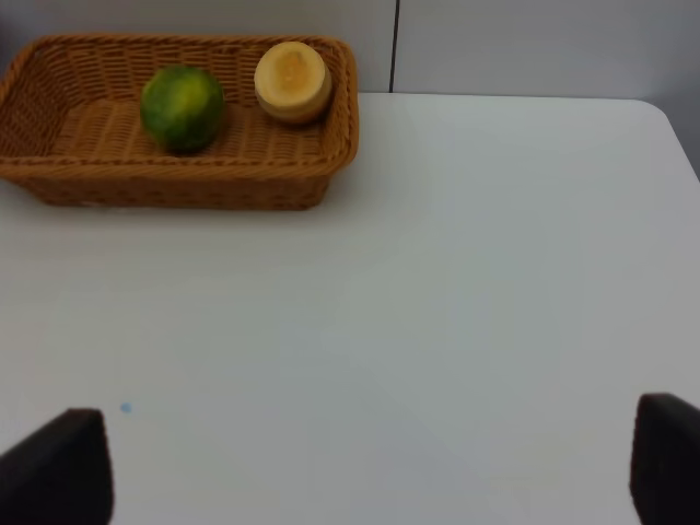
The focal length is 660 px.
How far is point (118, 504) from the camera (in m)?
0.37
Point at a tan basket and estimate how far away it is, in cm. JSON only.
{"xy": [77, 147], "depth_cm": 58.1}
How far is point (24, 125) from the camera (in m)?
0.55
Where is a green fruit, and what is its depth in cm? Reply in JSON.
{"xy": [183, 106], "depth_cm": 53.7}
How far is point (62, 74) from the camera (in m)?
0.61
